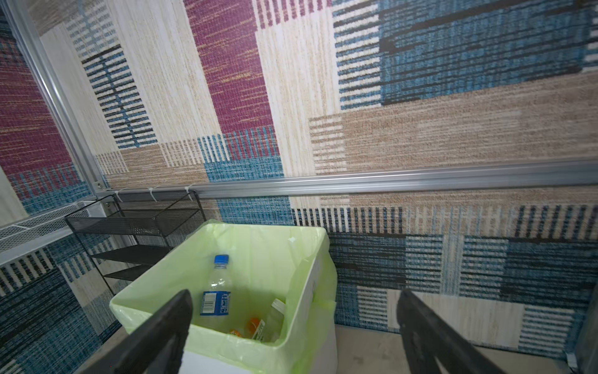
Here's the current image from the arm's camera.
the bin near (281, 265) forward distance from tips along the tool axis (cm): 27
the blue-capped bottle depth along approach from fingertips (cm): 23
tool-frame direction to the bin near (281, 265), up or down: down
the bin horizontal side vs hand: left
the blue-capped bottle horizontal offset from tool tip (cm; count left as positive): 16
